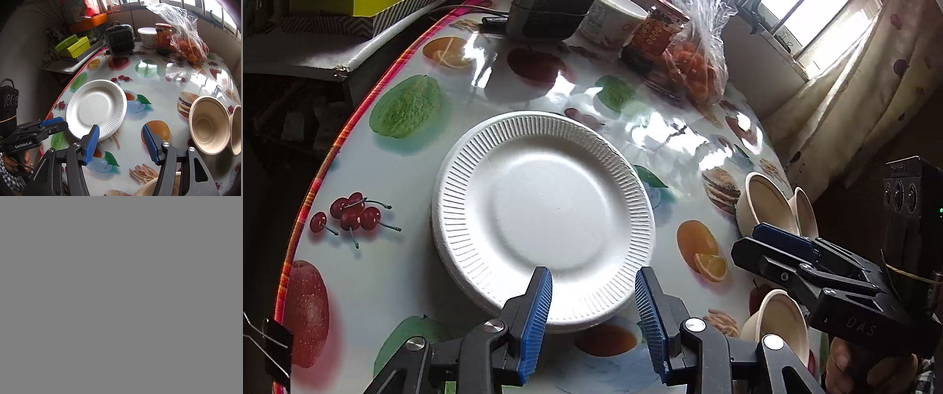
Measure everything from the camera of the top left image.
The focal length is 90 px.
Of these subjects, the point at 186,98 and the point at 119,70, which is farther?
the point at 119,70

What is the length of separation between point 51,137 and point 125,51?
450mm

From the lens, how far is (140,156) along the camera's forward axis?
0.544 feet

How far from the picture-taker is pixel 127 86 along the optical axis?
0.271 m

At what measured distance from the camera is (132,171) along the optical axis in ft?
0.497

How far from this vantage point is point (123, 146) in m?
0.186

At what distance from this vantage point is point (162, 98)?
0.738 feet

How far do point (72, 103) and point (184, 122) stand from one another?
31.1cm

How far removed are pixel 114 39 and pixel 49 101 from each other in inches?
43.48

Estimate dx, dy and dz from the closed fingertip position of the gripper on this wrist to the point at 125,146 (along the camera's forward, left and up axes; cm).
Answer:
(5.5, -1.0, -6.0)

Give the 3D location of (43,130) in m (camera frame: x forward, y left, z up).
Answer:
(0.106, 0.125, -0.046)

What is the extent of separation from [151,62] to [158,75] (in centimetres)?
7.7

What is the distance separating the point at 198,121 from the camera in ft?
0.530

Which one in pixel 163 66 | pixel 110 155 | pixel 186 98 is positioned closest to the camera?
pixel 110 155

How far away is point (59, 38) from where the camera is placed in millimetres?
617

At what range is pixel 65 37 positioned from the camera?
0.618m

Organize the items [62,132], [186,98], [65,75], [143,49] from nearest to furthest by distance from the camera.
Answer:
[186,98]
[62,132]
[143,49]
[65,75]

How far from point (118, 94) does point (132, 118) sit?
6.8cm

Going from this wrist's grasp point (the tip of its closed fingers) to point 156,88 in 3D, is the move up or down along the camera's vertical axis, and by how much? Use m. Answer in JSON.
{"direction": "up", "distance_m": 0.075}

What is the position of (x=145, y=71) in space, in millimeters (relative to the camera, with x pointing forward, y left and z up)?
(289, -84, 102)

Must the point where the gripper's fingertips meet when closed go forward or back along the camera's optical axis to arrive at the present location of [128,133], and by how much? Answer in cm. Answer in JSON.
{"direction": "forward", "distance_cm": 7.0}

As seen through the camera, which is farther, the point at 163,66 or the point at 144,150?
the point at 163,66

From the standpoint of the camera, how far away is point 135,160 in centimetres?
16.4

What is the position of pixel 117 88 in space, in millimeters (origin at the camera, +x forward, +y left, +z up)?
(238, 8, 37)

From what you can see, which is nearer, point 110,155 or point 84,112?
point 110,155

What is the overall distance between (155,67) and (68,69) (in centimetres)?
46.7

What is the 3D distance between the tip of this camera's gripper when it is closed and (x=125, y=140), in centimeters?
7.9
